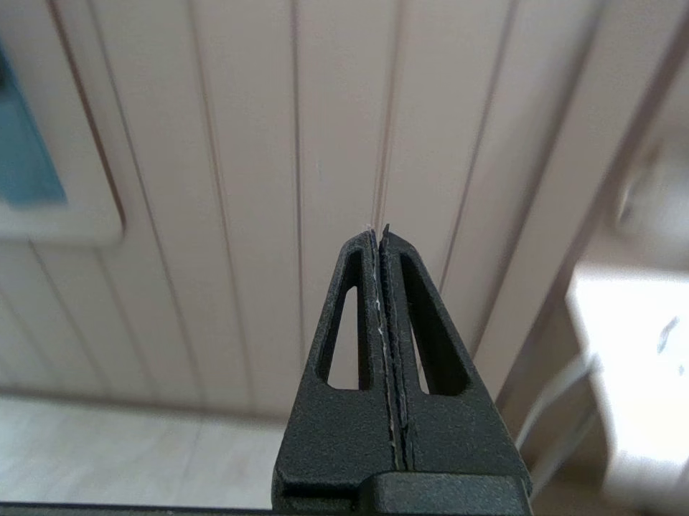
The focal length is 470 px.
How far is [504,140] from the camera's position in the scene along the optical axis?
0.646m

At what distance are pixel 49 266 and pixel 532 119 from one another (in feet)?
3.124

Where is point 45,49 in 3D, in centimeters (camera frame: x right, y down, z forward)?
(-41.2, -28.8, 63.2)

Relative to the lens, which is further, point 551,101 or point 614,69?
point 551,101

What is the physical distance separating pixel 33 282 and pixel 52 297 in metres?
0.052

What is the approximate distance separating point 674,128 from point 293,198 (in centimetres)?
52.5

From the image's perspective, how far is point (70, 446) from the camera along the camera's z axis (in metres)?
1.231

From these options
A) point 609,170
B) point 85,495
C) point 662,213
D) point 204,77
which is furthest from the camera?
point 85,495

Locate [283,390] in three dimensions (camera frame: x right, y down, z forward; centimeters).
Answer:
(-15.2, 32.5, 113.8)

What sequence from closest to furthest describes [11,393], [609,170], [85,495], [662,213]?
[609,170] < [662,213] < [85,495] < [11,393]

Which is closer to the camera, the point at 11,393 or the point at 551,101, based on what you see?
the point at 551,101

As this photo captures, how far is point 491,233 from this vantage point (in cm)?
75.0

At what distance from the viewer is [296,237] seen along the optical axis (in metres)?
0.812

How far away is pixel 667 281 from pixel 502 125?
276 mm

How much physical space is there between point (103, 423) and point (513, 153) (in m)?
1.261

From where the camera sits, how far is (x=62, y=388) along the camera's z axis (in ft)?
4.265

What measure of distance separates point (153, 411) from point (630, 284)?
1.217m

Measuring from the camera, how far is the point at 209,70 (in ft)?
2.080

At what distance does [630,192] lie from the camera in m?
0.572

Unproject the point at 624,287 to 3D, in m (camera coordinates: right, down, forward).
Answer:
(0.312, 0.032, 0.523)

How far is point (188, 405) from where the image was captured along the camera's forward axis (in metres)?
1.262

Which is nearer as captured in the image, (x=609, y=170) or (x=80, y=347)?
(x=609, y=170)

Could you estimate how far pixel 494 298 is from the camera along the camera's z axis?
84.0cm
